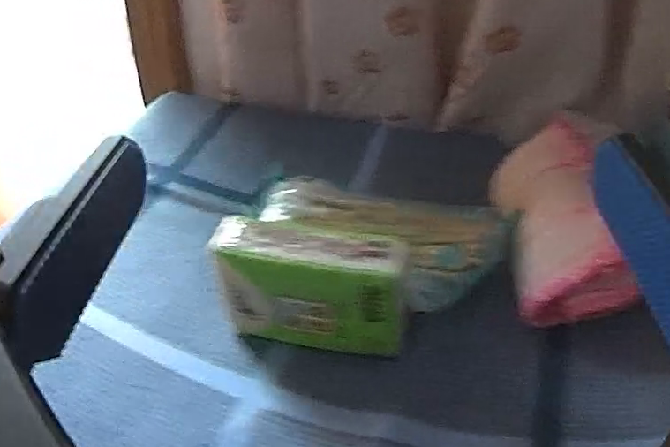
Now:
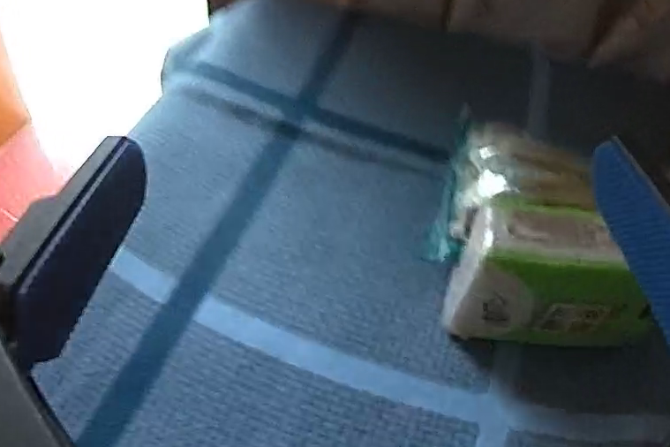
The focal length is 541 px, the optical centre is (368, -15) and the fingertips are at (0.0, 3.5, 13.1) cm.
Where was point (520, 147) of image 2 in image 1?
[315, 191]
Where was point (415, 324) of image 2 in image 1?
[211, 321]
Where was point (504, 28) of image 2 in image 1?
[350, 106]
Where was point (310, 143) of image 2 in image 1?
[169, 198]
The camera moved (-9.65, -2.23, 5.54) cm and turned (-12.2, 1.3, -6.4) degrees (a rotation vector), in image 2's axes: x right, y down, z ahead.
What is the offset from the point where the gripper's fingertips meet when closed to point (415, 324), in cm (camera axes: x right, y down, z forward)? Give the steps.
Same point in image 1: (211, 321)
Lens distortion: too large to triangulate
Depth ~ 15.0 cm
Right of the camera ~ 1.5 cm
Down from the camera ~ 11.0 cm
From the fingertips = (right, down, depth) - fingertips = (1.5, 11.0, 15.0) - (0.0, 3.5, 13.1) = (1.5, 7.5, 1.9) cm
Between the fingers? no
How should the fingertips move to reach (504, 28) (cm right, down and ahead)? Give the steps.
Same point in image 1: (350, 106)
Lens distortion: small
With the camera's turn undone = (350, 106) rotated by (12.2, -1.3, 6.4) degrees = (332, -14)
Disparity in x = 332 - 504 = -172 px
Pixels from centre = 332 - 368 = -36 px
Depth = (focal length * move right - pixels from centre * move ahead) / disparity = (541 * (-9.65) - (-36) * 5.54) / (-172) = (-5220.65 - (-199.44)) / (-172) = -5021.21 / (-172) = 29.2 cm
Right of the camera ~ 7.5 cm
Down from the camera ~ 2.4 cm
From the fingertips = (right, down, depth) - fingertips = (7.5, 2.4, 29.2) - (0.0, 3.5, 13.1) = (7.5, -1.1, 16.1) cm
Between the fingers? no
